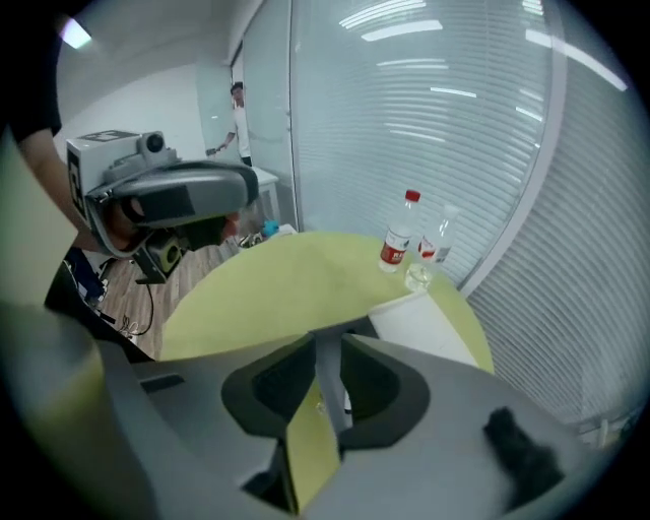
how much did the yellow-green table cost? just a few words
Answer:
can't tell from the photo
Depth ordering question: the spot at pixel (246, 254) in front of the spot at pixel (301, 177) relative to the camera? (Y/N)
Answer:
Y
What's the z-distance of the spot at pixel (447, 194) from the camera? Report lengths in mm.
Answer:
approximately 375 mm
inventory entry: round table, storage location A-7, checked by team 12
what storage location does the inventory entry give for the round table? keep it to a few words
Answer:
location A-7
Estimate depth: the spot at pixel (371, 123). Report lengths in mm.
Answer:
approximately 445 mm
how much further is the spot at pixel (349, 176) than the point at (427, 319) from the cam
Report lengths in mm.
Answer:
approximately 407 mm
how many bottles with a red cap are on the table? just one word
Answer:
one
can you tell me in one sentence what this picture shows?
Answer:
a wide-angle view from a gripper over a yellow-green table with plastic bottles on it, with glass walls behind and someone holding another gripper device on the left.
